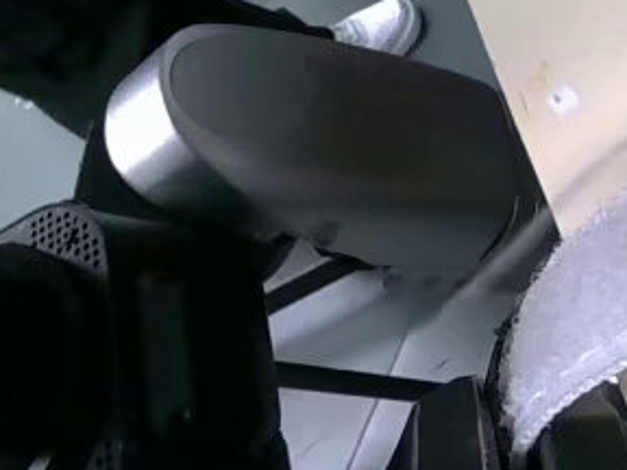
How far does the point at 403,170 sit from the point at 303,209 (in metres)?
0.049

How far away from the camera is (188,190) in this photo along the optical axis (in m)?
0.316

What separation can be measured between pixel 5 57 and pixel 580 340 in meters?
0.798

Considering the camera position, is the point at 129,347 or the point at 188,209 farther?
the point at 188,209

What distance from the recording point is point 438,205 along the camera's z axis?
0.361m

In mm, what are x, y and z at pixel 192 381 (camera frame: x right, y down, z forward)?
(-35, 44, 253)

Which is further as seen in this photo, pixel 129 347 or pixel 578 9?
pixel 129 347

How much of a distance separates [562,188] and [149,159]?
8.26 inches

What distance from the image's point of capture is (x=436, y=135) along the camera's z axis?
37.1cm

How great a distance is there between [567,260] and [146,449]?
0.182m

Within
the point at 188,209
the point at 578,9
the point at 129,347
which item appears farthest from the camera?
the point at 188,209

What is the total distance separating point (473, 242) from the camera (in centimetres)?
37.7

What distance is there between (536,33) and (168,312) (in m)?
0.150

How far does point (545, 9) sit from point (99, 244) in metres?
0.153

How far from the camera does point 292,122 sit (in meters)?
0.336

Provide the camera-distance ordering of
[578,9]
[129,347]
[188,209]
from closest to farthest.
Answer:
[578,9]
[129,347]
[188,209]

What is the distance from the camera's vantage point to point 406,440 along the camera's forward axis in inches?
3.05

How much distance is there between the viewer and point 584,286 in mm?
77

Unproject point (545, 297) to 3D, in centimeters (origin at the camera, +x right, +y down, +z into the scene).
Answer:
(2.4, 0.6, 8.5)

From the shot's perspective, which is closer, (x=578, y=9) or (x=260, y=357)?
(x=578, y=9)

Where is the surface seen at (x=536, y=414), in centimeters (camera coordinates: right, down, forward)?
(2.0, 1.6, 7.5)

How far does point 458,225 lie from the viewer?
368 mm

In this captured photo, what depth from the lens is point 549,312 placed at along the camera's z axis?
81 millimetres
